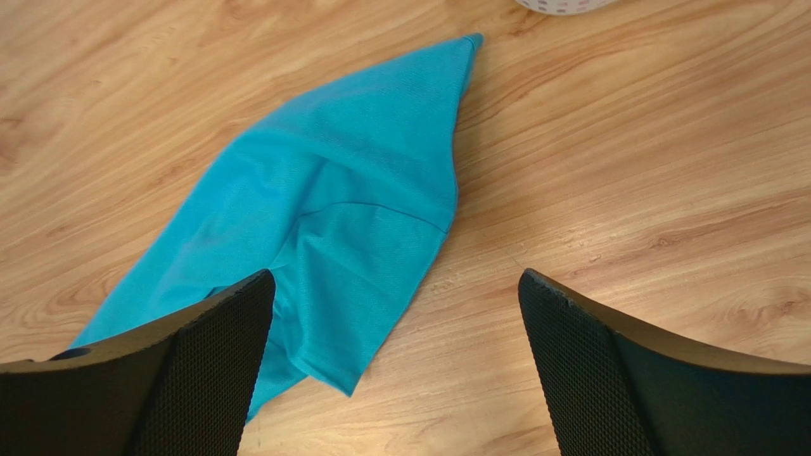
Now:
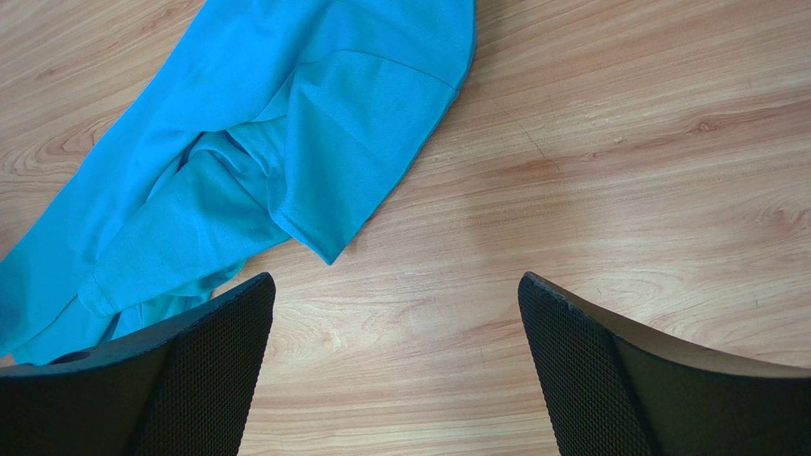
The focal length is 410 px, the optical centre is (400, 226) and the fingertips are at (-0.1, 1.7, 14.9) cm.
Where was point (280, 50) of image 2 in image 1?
[283, 205]
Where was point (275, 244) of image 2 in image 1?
[295, 383]
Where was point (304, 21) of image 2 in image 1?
[302, 179]
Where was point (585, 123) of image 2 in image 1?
[562, 246]
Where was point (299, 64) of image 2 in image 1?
[301, 215]
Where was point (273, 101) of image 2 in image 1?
[282, 251]
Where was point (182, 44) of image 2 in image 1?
[189, 203]
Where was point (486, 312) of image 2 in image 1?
[501, 424]
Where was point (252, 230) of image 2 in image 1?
[272, 372]
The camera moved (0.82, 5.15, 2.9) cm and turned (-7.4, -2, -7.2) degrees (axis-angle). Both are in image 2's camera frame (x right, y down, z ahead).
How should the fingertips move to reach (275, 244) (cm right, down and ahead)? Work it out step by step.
In image 1: (295, 383)
Lens distortion: small
With the camera's turn undone = (295, 383) rotated by (7.4, 2, 7.2) degrees = (299, 311)
Parallax in y = 311 - 244 = 67 px
Pixels from centre = 311 - 226 = 85 px
Depth = (focal length * move down - pixels from centre * move ahead) / parallax = (410 * 5.15 - 85 * 2.9) / 67 = (2111.5 - 246.5) / 67 = 1865 / 67 = 27.8 cm
Right of the camera = (x - centre x) * depth / focal length = (275 - 400) * 27.8 / 410 = -8.5 cm
Down from the camera = (y - centre y) * depth / focal length = (244 - 226) * 27.8 / 410 = 1.2 cm
Offset = (right, down, depth) - fingertips = (-8.5, 1.2, 27.8) - (-0.1, 1.7, 14.9) = (-8.4, -0.5, 12.9) cm
Would closing now pinch that exact spot? no
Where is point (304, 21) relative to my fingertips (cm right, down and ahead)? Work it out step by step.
In image 1: (302, 179)
Lens distortion: small
With the camera's turn undone = (302, 179) rotated by (7.4, 2, 7.2) degrees = (325, 114)
Parallax in y = 114 - 21 = 93 px
Pixels from centre = 114 - 226 = -112 px
Depth = (focal length * move down - pixels from centre * move ahead) / parallax = (410 * 5.15 - (-112) * 2.9) / 93 = (2111.5 - (-324.8)) / 93 = 2436.3 / 93 = 26.2 cm
Right of the camera: about -6.2 cm
Down from the camera: about -13.3 cm
Offset = (right, down, depth) - fingertips = (-6.2, -13.3, 26.2) - (-0.1, 1.7, 14.9) = (-6.1, -15.0, 11.3) cm
Would closing now pinch that exact spot? no
